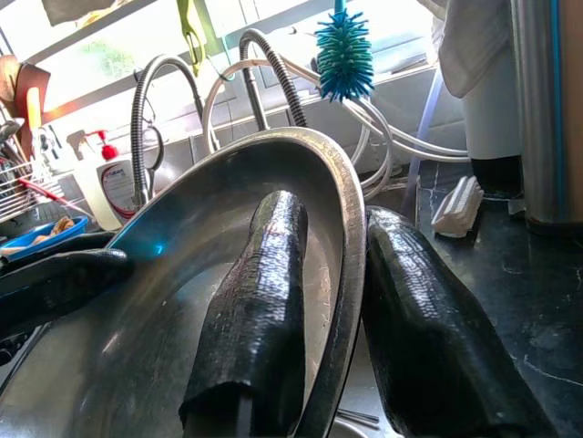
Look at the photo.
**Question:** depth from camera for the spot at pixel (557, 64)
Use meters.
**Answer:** That's 0.22 meters.

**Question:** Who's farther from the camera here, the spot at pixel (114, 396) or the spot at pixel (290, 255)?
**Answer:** Looks like the spot at pixel (114, 396).

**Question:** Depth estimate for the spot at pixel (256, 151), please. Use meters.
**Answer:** Maybe 0.18 meters.

